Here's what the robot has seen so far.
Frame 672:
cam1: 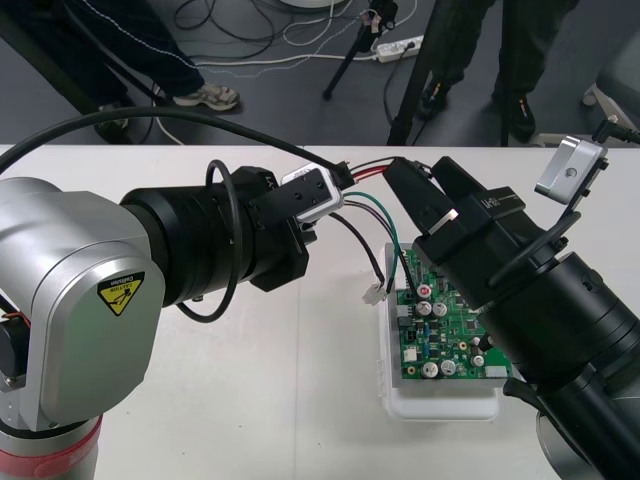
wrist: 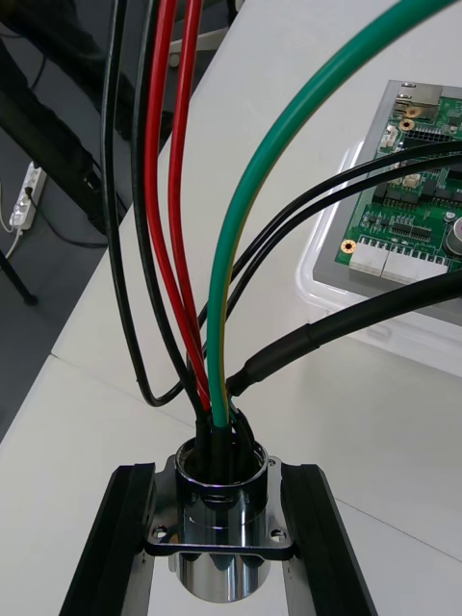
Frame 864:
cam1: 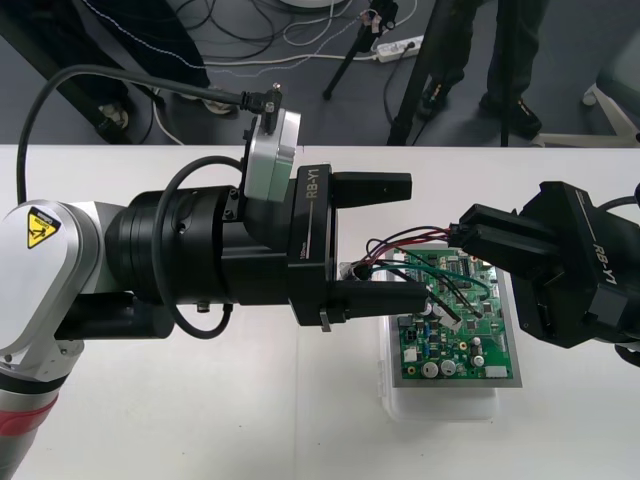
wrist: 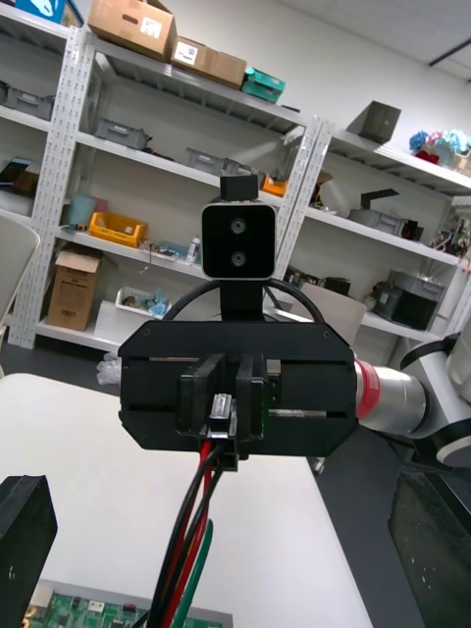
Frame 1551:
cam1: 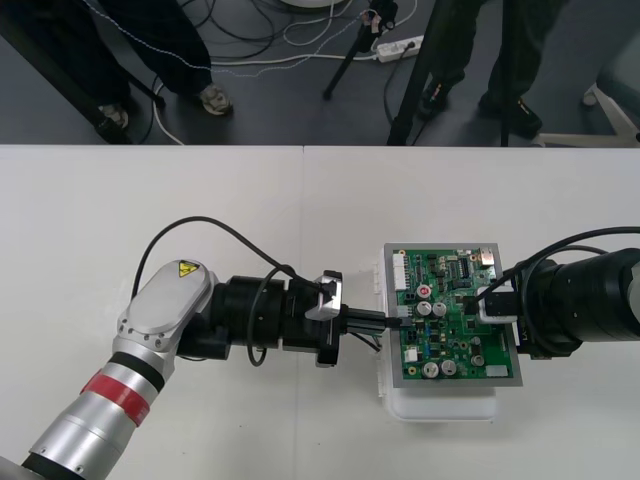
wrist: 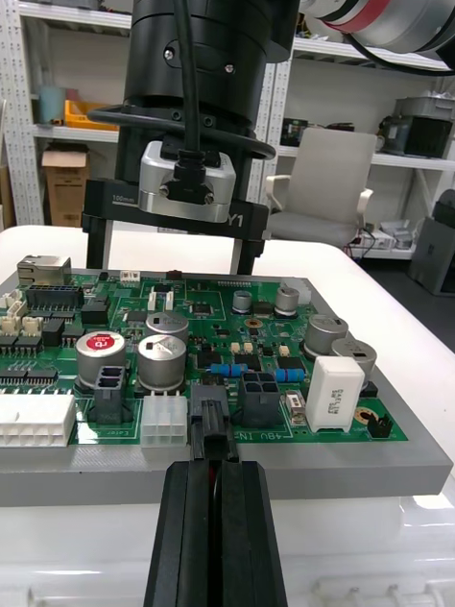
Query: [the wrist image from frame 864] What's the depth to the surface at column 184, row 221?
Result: The depth is 2.728 meters.
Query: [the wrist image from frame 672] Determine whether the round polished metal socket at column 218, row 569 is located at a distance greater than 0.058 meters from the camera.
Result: yes
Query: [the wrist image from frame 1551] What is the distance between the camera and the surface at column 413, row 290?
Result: Close to 2.481 meters.
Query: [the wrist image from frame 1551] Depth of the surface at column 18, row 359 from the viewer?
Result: I'd say 0.152 meters.
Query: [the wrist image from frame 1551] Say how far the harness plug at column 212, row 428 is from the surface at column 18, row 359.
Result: About 0.092 meters, straight-line.
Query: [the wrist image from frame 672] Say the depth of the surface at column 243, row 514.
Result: Roughly 0.091 meters from the viewpoint.
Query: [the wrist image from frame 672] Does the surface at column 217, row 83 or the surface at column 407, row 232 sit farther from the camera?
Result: Looks like the surface at column 217, row 83.
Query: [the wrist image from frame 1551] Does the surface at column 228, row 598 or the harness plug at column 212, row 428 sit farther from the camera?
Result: That's the harness plug at column 212, row 428.
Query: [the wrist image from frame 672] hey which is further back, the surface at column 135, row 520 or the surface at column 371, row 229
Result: That's the surface at column 371, row 229.
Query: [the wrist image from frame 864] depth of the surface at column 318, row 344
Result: It's roughly 0.200 meters from the lens.
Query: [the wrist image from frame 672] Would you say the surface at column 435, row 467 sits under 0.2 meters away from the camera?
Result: no
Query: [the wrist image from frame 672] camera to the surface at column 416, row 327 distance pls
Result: Somewhere near 0.236 meters.
